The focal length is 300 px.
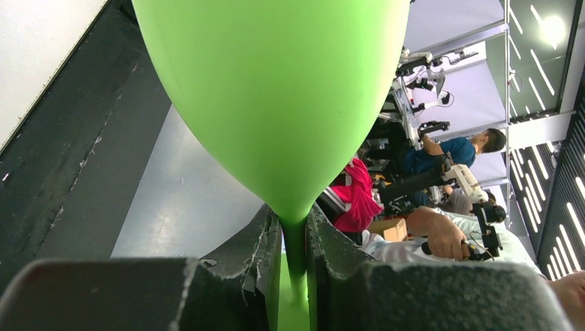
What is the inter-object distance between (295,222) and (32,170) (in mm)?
314

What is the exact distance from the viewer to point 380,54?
7.1cm

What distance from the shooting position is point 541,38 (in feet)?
10.920

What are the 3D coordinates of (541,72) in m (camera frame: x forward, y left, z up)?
(3.578, -2.973, 1.169)

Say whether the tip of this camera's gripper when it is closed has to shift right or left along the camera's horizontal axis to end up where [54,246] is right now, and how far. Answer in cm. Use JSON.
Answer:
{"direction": "left", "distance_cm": 23.6}

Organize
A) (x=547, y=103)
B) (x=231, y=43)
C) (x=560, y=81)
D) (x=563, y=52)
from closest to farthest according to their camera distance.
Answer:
(x=231, y=43)
(x=563, y=52)
(x=560, y=81)
(x=547, y=103)

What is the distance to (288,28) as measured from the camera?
6.1cm

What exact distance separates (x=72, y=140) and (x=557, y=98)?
498.0 centimetres

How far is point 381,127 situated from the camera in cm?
318.5

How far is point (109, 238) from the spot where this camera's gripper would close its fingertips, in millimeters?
288

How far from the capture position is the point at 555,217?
4.087m

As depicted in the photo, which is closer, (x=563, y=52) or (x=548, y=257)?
(x=563, y=52)

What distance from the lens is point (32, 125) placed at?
29.3cm

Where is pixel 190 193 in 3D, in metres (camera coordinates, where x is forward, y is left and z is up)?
(0.450, 0.161, -0.038)

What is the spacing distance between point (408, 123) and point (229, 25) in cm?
288.8

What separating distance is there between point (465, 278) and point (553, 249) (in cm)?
552.6

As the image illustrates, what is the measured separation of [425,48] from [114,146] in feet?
8.636

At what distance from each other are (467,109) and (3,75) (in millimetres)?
3801

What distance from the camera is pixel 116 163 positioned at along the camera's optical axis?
0.360 meters

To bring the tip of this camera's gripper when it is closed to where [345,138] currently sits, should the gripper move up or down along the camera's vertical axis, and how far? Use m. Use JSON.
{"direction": "up", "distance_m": 0.026}

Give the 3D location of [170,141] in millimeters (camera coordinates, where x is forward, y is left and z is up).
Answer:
(438, 185, 39)

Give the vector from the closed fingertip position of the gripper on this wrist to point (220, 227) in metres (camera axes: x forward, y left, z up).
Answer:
(0.343, 0.125, -0.080)

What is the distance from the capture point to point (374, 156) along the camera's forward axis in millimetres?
3364

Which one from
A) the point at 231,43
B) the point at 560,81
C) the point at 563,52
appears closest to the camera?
the point at 231,43

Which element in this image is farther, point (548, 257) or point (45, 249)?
point (548, 257)

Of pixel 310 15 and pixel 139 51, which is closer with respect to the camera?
pixel 310 15

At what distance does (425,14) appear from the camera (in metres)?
2.360
